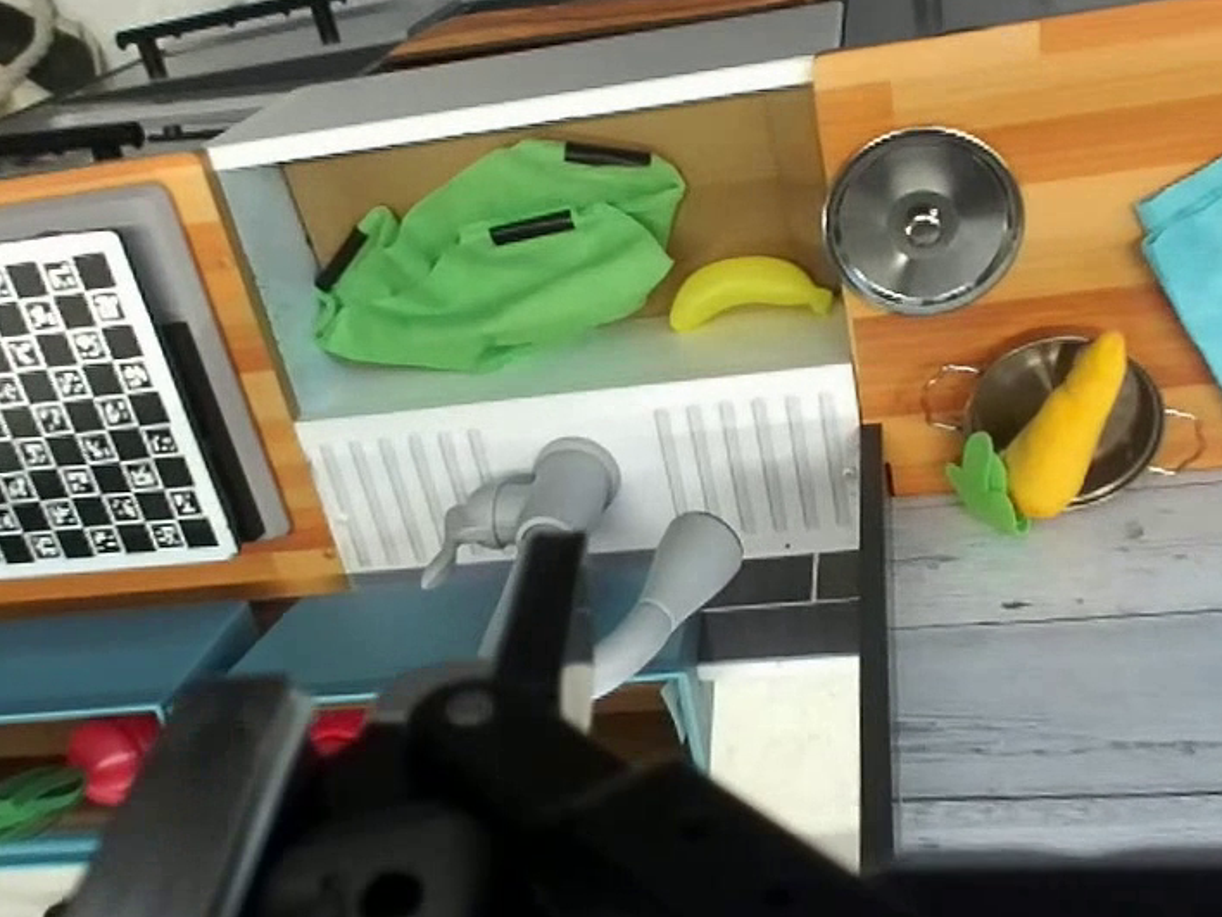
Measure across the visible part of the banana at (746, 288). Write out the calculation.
True size ≈ 8.3 cm
Opposite edges: (674, 299), (812, 280)
Size in pixels = √((812 − 674)² + (299 − 280)²) = 139 px
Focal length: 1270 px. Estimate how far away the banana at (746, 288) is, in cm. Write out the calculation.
Depth = focal length × true size / size in pixels = 1270 × 8.3 / 139 = 75.8 cm
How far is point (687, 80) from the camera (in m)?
0.625
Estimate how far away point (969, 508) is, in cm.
65.6
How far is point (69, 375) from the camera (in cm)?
70.1
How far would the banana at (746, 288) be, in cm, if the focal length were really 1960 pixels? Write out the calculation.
Depth = focal length × true size / size in pixels = 1960 × 8.3 / 139 = 117.0 cm
